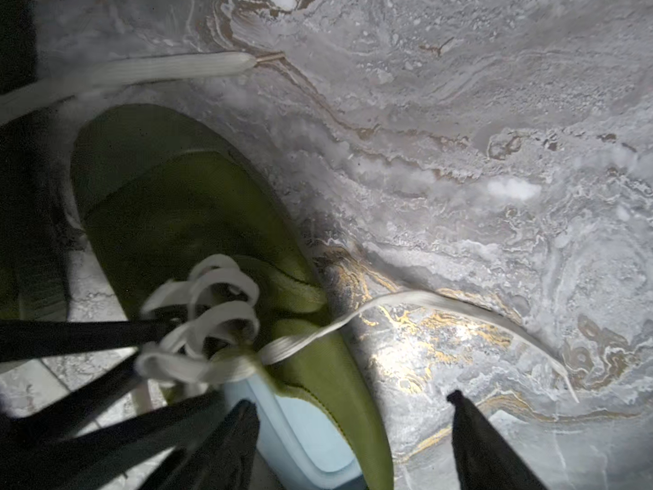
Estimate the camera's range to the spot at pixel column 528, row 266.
0.190m

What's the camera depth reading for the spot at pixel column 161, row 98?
0.205m

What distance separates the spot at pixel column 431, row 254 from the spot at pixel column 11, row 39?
0.274m

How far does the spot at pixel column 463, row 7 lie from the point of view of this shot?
0.180m

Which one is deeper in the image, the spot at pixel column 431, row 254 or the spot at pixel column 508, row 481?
the spot at pixel column 431, row 254

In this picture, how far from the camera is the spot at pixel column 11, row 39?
0.194m

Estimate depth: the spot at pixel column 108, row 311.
0.223m

